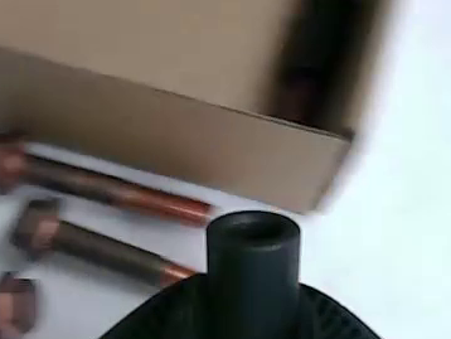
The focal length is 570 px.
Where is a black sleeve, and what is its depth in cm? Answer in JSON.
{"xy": [252, 291], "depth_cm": 11.3}
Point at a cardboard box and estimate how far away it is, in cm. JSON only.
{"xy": [149, 25], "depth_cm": 20.7}
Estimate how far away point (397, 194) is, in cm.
19.5
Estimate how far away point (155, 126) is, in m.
0.166
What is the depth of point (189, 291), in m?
0.122
